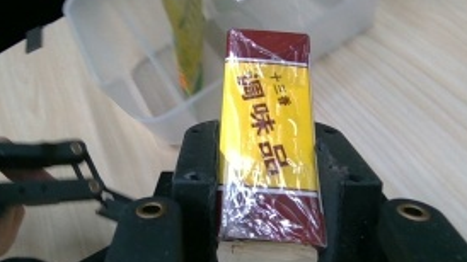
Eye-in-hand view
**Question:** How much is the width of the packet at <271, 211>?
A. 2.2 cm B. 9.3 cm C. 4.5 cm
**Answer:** A

